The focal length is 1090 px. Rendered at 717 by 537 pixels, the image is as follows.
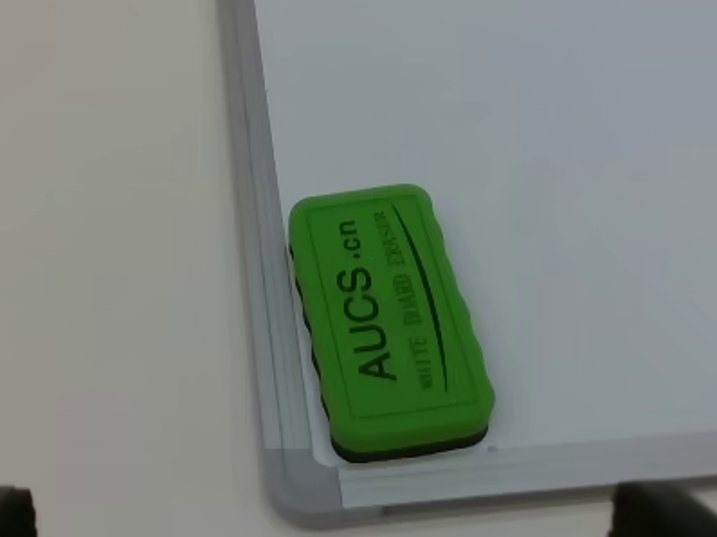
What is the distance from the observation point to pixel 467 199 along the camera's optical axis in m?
0.472

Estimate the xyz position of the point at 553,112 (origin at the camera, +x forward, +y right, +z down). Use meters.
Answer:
(0.503, 0.088, -0.071)

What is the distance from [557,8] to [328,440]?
0.261 metres

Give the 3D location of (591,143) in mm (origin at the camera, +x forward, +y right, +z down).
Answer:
(493, 103, -56)

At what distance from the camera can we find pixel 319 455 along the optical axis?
15.63 inches

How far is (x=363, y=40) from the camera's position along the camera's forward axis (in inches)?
20.69

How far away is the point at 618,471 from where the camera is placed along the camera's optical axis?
405 mm

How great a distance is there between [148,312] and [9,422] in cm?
6.8

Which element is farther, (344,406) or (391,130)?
(391,130)

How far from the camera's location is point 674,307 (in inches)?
17.56

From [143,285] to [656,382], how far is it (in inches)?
8.00

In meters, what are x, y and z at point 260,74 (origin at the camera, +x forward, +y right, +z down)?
(0.511, -0.046, -0.091)

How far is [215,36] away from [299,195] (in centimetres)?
10.7

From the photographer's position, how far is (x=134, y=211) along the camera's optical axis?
461 mm

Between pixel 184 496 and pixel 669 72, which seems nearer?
pixel 184 496

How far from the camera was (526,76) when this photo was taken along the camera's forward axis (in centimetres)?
51.6

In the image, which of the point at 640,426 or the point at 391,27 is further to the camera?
the point at 391,27

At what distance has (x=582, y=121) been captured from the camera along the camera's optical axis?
0.501 m

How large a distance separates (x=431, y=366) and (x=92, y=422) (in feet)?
0.418

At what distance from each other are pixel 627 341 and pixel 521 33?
0.565 feet

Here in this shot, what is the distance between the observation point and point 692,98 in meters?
0.512
